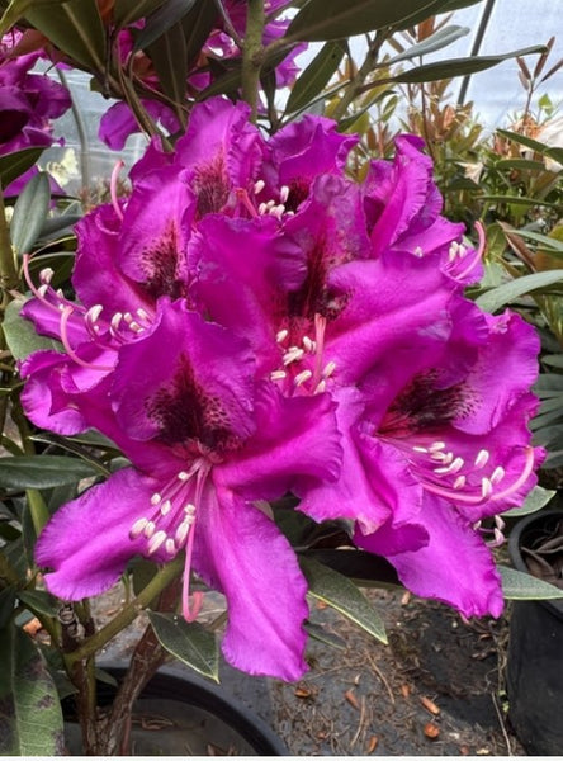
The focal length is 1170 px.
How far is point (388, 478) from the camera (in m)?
0.31
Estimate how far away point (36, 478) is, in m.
0.39
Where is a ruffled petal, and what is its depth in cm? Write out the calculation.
Pixel: (254, 585)
Opposite edges: (218, 488), (287, 679)
Size in pixels = sqrt((287 - 218)**2 + (679 - 488)**2) = 203 px
Actual size ~ 5.5 cm
Depth = focal length * actual size / size in pixels = 1170 * 5.5 / 203 = 31.7 cm
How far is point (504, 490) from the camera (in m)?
0.34
